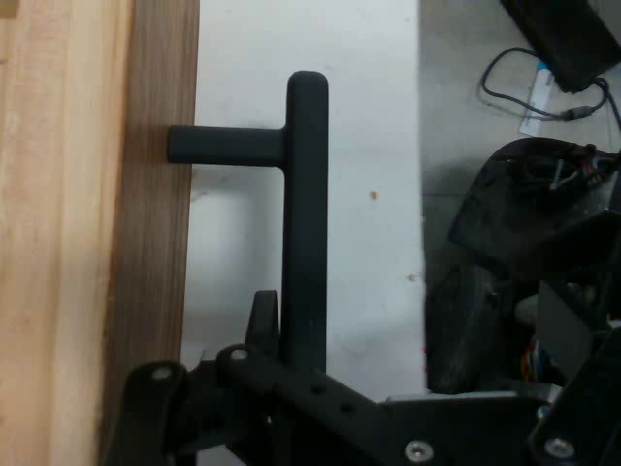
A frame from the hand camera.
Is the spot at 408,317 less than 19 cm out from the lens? no
